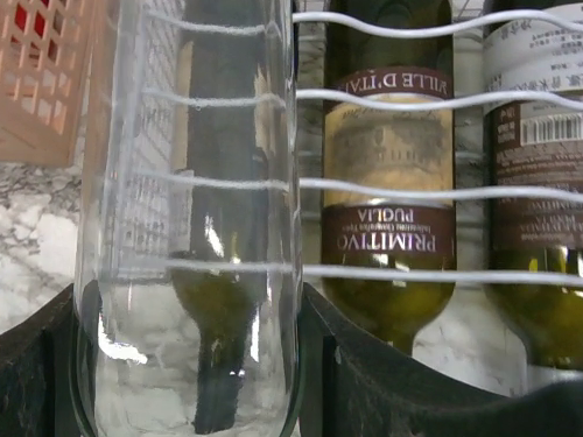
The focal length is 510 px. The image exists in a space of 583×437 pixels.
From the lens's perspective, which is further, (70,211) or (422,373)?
(70,211)

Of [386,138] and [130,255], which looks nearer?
[130,255]

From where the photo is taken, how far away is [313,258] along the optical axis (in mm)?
338

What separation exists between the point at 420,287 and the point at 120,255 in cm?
19.8

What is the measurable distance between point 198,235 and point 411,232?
17.5 centimetres

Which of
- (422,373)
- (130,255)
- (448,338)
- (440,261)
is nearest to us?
(422,373)

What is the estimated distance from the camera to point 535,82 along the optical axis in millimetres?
288

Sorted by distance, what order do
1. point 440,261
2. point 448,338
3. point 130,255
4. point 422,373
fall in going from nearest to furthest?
point 422,373
point 130,255
point 440,261
point 448,338

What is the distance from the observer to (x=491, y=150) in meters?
0.306

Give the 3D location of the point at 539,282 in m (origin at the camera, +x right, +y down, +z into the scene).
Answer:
(0.125, 0.033, 0.280)

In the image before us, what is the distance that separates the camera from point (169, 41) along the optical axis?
0.119 meters

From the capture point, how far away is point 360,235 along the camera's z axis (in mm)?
273

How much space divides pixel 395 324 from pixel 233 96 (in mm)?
197

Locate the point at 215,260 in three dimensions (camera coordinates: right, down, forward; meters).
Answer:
(-0.017, 0.009, 0.113)

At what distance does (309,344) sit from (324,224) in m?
0.186

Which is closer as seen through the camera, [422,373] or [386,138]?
[422,373]

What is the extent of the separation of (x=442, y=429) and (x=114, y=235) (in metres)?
0.082

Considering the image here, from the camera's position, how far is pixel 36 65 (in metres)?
0.298

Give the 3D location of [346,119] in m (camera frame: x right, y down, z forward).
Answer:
(0.029, -0.054, 0.287)

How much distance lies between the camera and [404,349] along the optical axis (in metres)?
0.287

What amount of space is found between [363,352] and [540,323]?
8.88 inches

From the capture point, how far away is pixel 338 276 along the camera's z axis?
0.284 meters

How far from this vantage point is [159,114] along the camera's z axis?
4.49 inches
